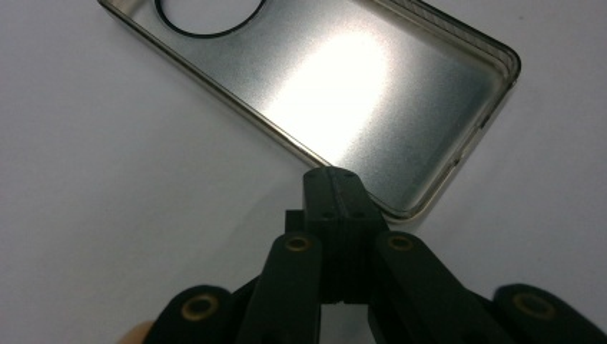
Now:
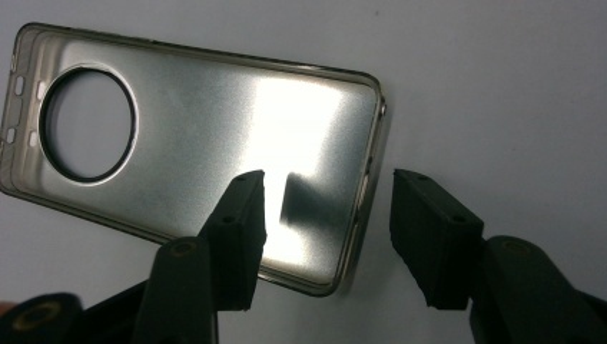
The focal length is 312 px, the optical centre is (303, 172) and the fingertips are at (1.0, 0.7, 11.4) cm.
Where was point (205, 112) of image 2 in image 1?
[334, 23]
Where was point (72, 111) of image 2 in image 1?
out of view
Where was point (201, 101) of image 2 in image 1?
[333, 13]
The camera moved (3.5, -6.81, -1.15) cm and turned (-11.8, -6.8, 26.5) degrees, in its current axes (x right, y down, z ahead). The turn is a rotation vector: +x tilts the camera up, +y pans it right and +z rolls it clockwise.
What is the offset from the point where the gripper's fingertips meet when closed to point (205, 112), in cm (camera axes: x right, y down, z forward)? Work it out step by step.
Match in image 1: (334, 23)
Lens distortion: small
Corrected for the turn = (334, 23) rotated by (11.8, 6.8, -26.5) degrees = (281, -72)
Disparity in y = -72 − 112 = -184 px
Pixels from centre = -72 − 172 = -244 px
Depth = (focal length × move down − pixels from centre × move ahead) / disparity = (312 × (-6.81) − (-244) × (-1.15)) / (-184) = (-2124.72 − 280.6) / (-184) = -2405.32 / (-184) = 13.1 cm
Right of the camera = (x − centre x) × depth / focal length = (205 − 303) × 13.1 / 312 = -4.1 cm
Down from the camera = (y − centre y) × depth / focal length = (112 − 172) × 13.1 / 312 = -2.5 cm
From the fingertips = (right, down, depth) − fingertips = (-4.1, -2.5, 13.1) − (1.0, 0.7, 11.4) = (-5.1, -3.2, 1.7) cm
Between the fingers? no
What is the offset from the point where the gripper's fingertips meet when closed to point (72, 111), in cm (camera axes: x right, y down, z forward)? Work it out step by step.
Match in image 1: out of view, so can't triangulate
Depth by eye ≈ 15.2 cm
Right of the camera = (x − centre x) × depth / focal length = (72 − 303) × 15.2 / 312 = -11.3 cm
Down from the camera = (y − centre y) × depth / focal length = (111 − 172) × 15.2 / 312 = -3.0 cm
From the fingertips = (right, down, depth) − fingertips = (-11.3, -3.0, 15.2) − (1.0, 0.7, 11.4) = (-12.3, -3.7, 3.8) cm
Between the fingers? no
